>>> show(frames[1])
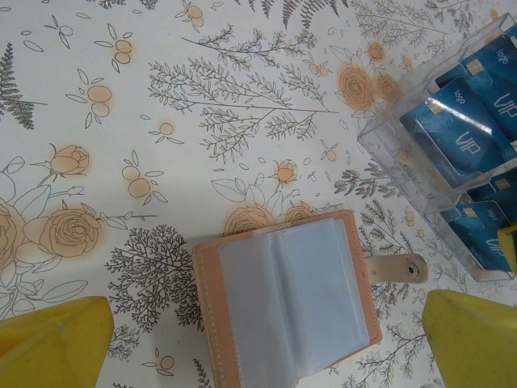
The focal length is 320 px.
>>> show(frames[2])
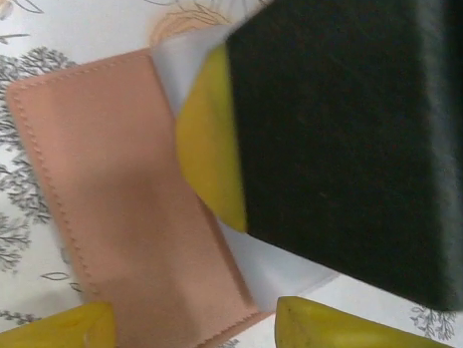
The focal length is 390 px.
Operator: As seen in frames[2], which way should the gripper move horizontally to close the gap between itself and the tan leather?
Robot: Left.
